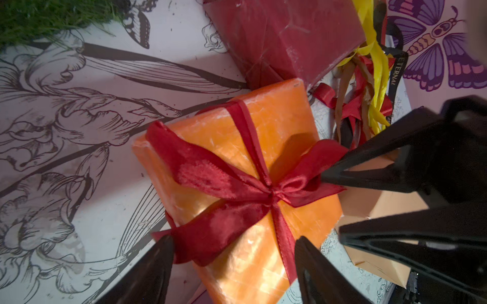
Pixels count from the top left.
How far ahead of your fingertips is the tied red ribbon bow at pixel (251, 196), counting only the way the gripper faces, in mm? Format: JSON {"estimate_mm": 17}
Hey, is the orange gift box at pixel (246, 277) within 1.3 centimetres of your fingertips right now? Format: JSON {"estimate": false}
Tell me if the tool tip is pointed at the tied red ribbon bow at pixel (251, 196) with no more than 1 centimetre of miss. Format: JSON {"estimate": false}
